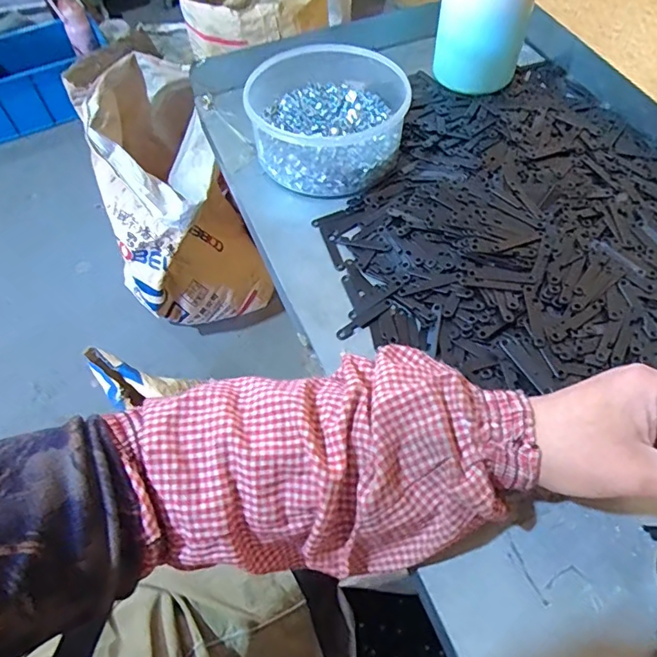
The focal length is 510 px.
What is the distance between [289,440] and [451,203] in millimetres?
272

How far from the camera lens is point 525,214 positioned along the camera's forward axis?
44.0 cm

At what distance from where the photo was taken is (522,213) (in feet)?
1.447

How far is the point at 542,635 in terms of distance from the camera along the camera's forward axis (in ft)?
0.943

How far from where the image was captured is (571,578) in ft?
0.995

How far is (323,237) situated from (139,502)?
0.272 m

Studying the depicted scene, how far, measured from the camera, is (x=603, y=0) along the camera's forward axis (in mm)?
1330

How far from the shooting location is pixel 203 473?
282 mm

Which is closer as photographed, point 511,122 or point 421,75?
point 511,122

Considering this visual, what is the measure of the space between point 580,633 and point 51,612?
27.8cm

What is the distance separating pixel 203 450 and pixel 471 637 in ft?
0.604

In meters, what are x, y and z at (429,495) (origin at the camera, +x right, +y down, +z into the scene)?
(0.056, 0.093, 0.286)

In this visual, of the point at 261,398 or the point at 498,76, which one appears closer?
the point at 261,398

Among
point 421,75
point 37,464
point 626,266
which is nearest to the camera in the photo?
point 37,464

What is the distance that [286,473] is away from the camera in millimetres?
284

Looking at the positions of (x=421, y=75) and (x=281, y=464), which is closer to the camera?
(x=281, y=464)

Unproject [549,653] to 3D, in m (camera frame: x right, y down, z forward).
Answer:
(0.122, 0.179, 0.283)

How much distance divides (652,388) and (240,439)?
217 mm

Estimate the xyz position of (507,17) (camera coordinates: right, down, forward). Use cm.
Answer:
(17.3, -30.2, 49.9)

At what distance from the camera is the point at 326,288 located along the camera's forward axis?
422 mm

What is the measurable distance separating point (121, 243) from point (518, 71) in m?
0.806

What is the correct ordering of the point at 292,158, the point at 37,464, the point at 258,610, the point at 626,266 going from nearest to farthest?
the point at 37,464 < the point at 626,266 < the point at 292,158 < the point at 258,610

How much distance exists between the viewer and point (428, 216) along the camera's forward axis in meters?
0.449
